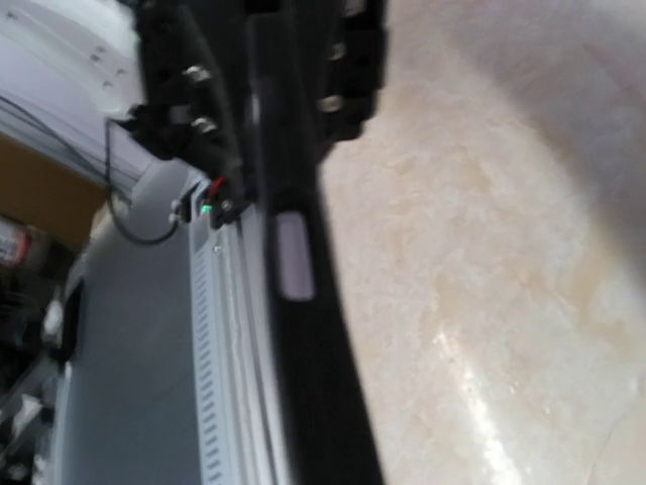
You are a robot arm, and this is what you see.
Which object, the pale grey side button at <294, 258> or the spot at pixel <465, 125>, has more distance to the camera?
the spot at pixel <465, 125>
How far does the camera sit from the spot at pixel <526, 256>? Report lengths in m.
~0.283 m
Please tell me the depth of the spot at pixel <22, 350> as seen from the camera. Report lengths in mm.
~3211 mm
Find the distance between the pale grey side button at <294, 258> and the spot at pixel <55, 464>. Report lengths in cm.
~74.4 cm
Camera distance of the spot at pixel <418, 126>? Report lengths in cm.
~39.6 cm
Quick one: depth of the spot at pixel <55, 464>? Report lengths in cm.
~64.6 cm
